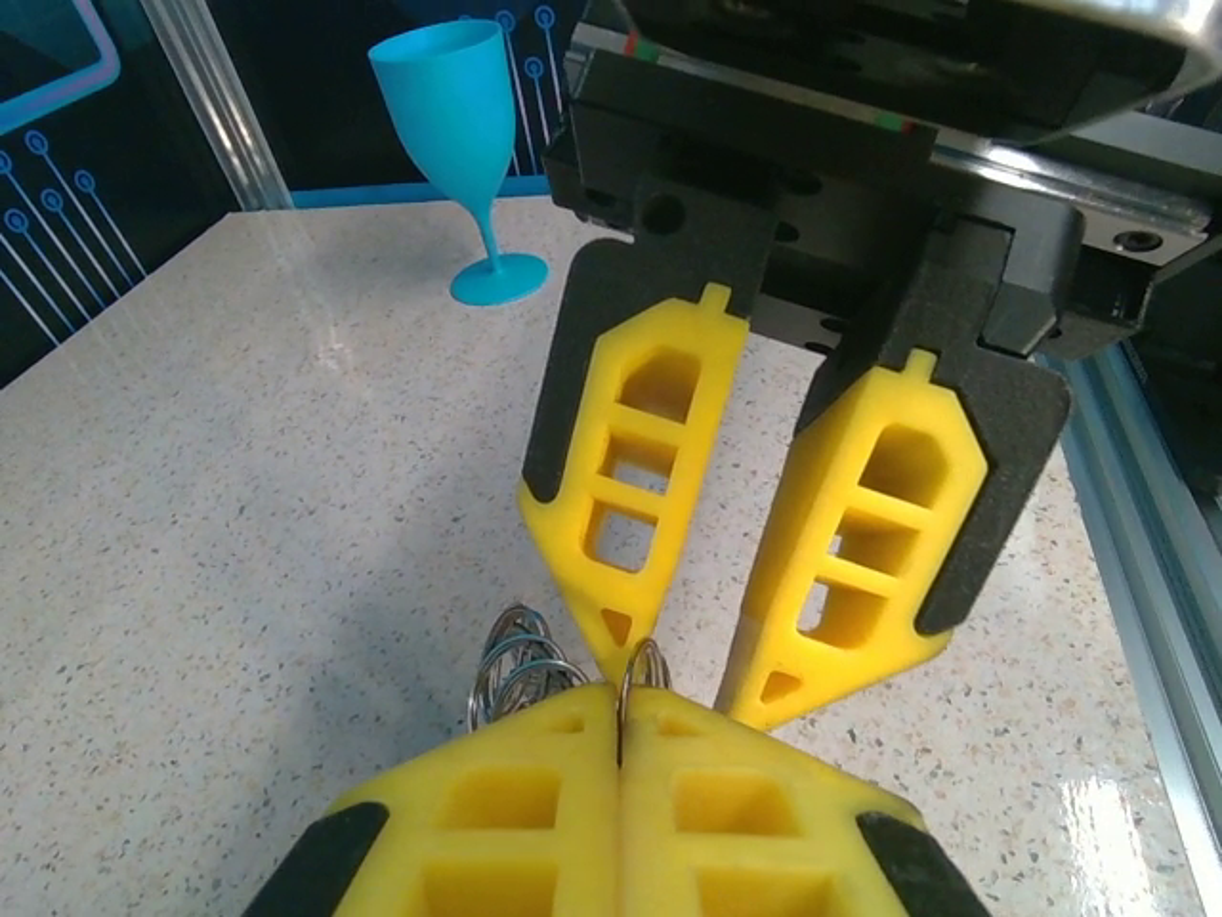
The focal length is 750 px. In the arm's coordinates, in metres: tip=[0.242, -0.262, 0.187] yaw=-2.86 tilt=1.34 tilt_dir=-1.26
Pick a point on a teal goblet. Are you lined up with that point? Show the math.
Teal goblet: pixel (461, 132)
Spot straight below the gripper: below the picture
Gap right in the picture ≈ -0.106 m
Gap up in the picture ≈ 0.424 m
Picture right, in the arm's axes = (cos(yaw), sin(yaw)) = (cos(-2.86), sin(-2.86)) = (-0.961, -0.278)
Picture up, in the arm's axes = (-sin(yaw), cos(yaw)) = (0.278, -0.961)
Move = gap right × picture right + gap up × picture up = -0.106 × (-0.961, -0.278) + 0.424 × (0.278, -0.961) = (0.220, -0.378) m
Target = tip + move = (0.242, -0.262) + (0.220, -0.378) = (0.462, -0.640) m
Length of the move = √(0.220² + (-0.378)²) = 0.437 m
Lined up (within 0.02 m)? 0.437 ≥ 0.02, so no
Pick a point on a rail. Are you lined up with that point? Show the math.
Rail: pixel (1146, 553)
Spot straight below the gripper: below the picture
Gap right in the picture ≈ 0.195 m
Gap up in the picture ≈ 0.163 m
Picture right, in the arm's axes = (cos(yaw), sin(yaw)) = (cos(-2.86), sin(-2.86)) = (-0.961, -0.278)
Picture up, in the arm's axes = (-sin(yaw), cos(yaw)) = (0.278, -0.961)
Move = gap right × picture right + gap up × picture up = 0.195 × (-0.961, -0.278) + 0.163 × (0.278, -0.961) = (-0.142, -0.211) m
Target = tip + move = (0.242, -0.262) + (-0.142, -0.211) = (0.100, -0.473) m
Length of the move = √((-0.142)² + (-0.211)²) = 0.254 m
Lined up (within 0.02 m)? 0.254 ≥ 0.02, so no
